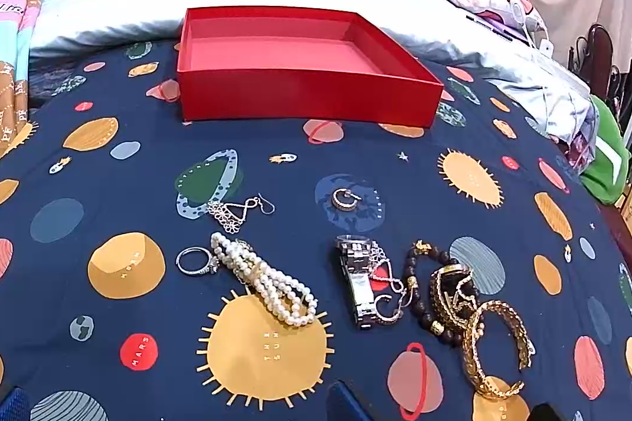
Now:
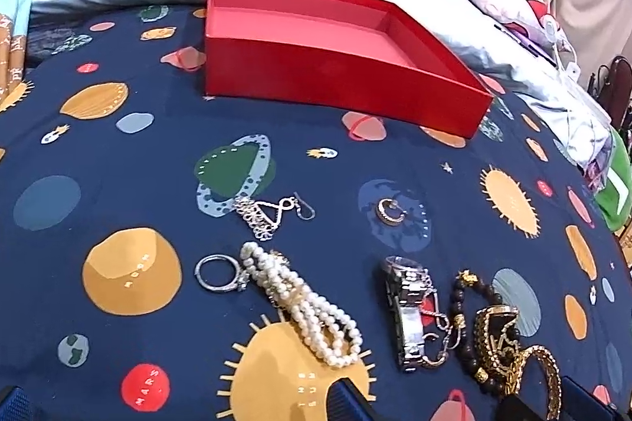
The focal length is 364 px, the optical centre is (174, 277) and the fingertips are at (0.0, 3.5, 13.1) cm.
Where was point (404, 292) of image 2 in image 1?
[351, 260]
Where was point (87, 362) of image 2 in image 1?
[93, 336]
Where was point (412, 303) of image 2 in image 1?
[360, 269]
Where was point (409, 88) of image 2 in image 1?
[365, 91]
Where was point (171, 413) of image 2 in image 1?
[159, 369]
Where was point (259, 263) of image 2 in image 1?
[225, 250]
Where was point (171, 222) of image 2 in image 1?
[156, 226]
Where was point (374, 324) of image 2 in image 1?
[330, 291]
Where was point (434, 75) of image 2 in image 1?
[390, 77]
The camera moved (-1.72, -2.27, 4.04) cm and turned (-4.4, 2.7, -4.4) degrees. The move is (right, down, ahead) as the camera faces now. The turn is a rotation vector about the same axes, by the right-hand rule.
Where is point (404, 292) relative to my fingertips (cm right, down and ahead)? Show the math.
In image 1: (351, 260)
Lens distortion: too large to triangulate
Depth by eye ≈ 13.9 cm
Right of the camera ≈ 10.3 cm
Down from the camera ≈ 0.7 cm
Offset = (right, down, depth) − fingertips = (10.3, 0.7, 13.9) − (0.0, 3.5, 13.1) = (10.3, -2.8, 0.8) cm
Between the fingers? no
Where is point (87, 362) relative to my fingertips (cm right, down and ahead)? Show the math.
In image 1: (93, 336)
Lens distortion: small
With the camera's turn undone = (93, 336) rotated by (4.4, -2.7, 4.4) degrees = (72, 301)
Parallax in y = 301 − 362 = -61 px
Pixels from centre = 301 − 277 = 24 px
Depth = (focal length × move down − pixels from centre × move ahead) / parallax = (364 × (-2.27) − 24 × 4.04) / (-61) = (-826.28 − 96.96) / (-61) = -923.24 / (-61) = 15.1 cm
Right of the camera ≈ -3.8 cm
Down from the camera ≈ 3.7 cm
Offset = (right, down, depth) − fingertips = (-3.8, 3.7, 15.1) − (0.0, 3.5, 13.1) = (-3.8, 0.2, 2.0) cm
Between the fingers? no
